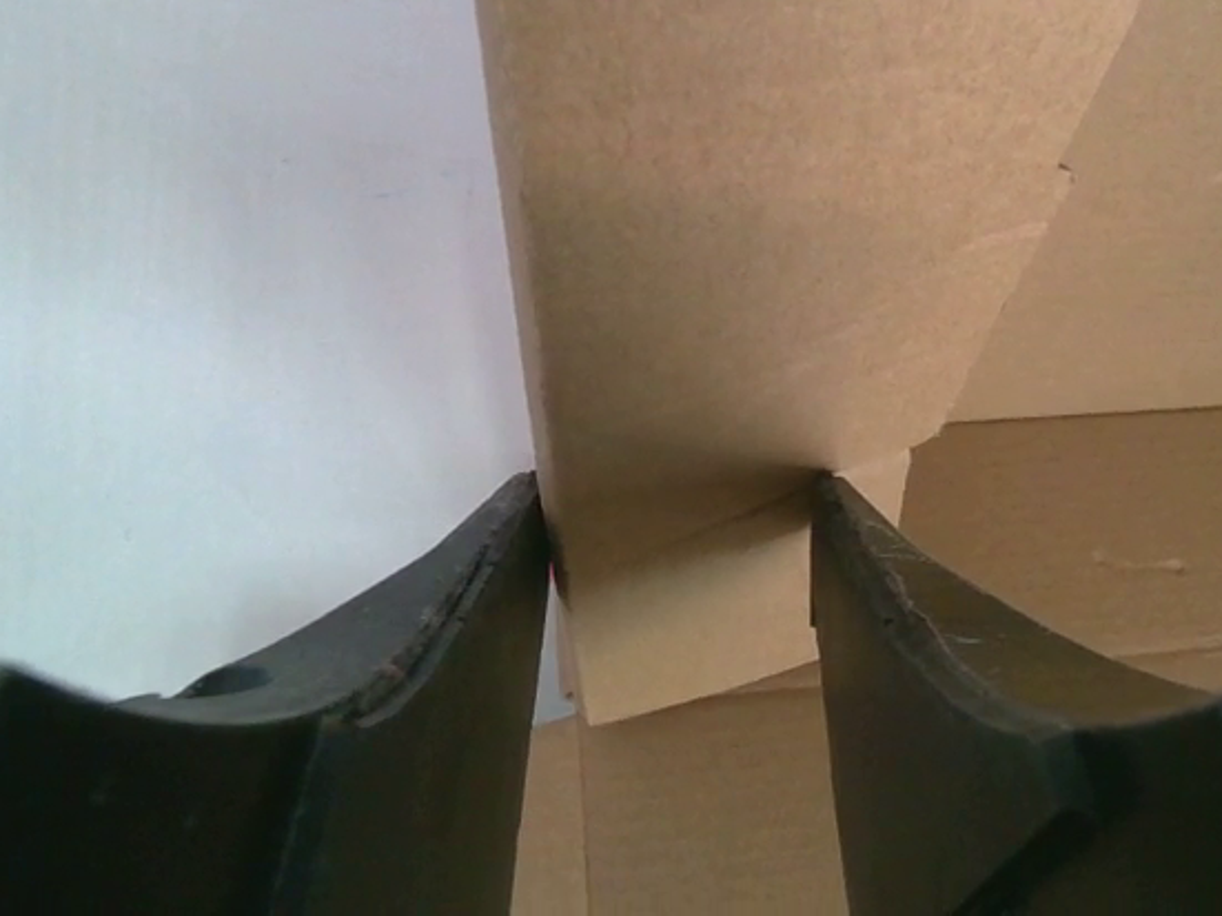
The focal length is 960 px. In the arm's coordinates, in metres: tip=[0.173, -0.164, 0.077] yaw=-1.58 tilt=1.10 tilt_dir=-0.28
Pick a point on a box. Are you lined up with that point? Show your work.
Box: at (874, 178)
Spot straight below the gripper: (677, 500)
Gap right in the image ≈ -0.010 m, ignoring height (the point only appears right of the landing spot because of the viewpoint)
Gap up in the image ≈ 0.030 m
Image right, in the arm's axes = (cos(yaw), sin(yaw)) = (cos(-1.58), sin(-1.58)) = (-0.009, -1.000)
Image up, in the arm's axes = (-sin(yaw), cos(yaw)) = (1.000, -0.009)
Move = gap right × image right + gap up × image up = -0.010 × (-0.009, -1.000) + 0.030 × (1.000, -0.009) = (0.030, 0.010) m
Goal = tip + move = (0.173, -0.164) + (0.030, 0.010) = (0.203, -0.154) m
Distance to move = √(0.030² + 0.010²) = 0.032 m
Lined up (within 0.02 m)? 0.032 ≥ 0.02, so no
